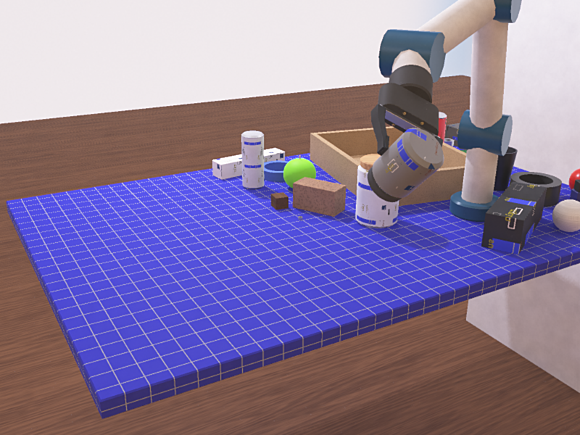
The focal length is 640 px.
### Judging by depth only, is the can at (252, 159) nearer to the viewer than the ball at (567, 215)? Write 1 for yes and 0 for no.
0

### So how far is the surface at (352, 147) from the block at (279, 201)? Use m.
0.46 m.

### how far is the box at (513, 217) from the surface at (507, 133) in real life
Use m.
0.22 m.

